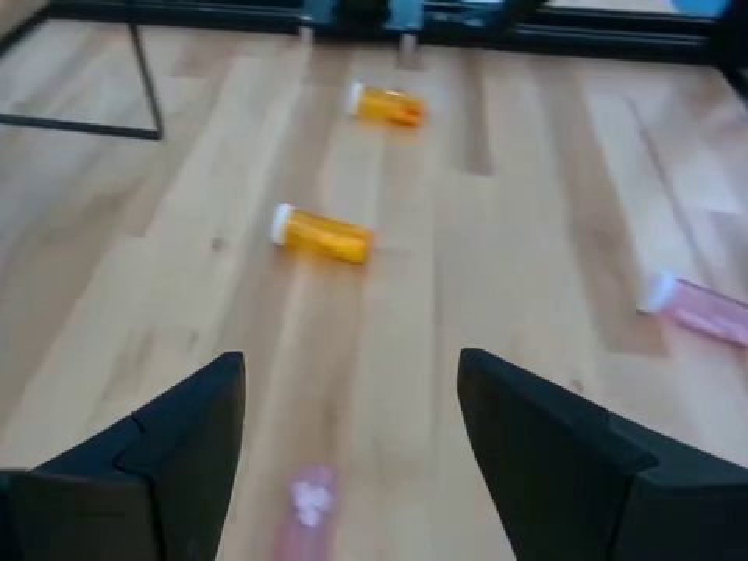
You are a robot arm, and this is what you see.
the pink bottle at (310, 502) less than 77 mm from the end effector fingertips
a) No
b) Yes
a
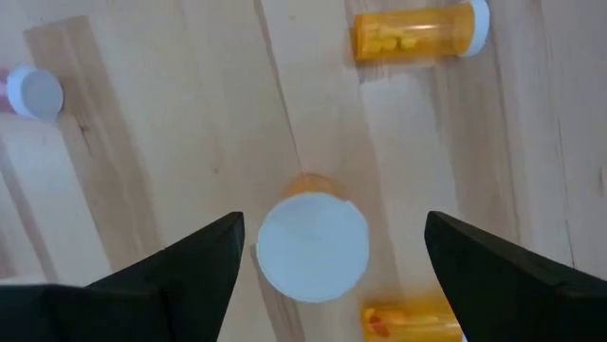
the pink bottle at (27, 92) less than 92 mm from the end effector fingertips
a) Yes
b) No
b
